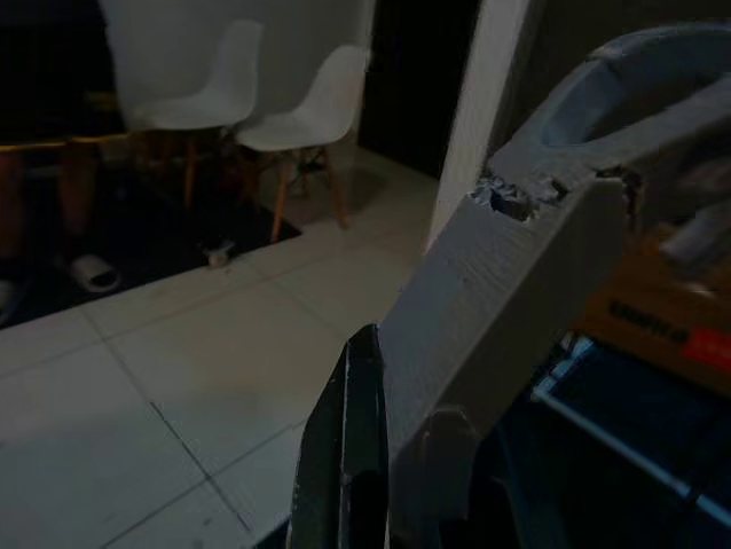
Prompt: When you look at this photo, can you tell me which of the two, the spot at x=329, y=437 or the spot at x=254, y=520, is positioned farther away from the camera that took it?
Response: The spot at x=254, y=520

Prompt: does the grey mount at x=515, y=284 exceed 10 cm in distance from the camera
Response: No

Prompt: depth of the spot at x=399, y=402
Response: 6.9 cm

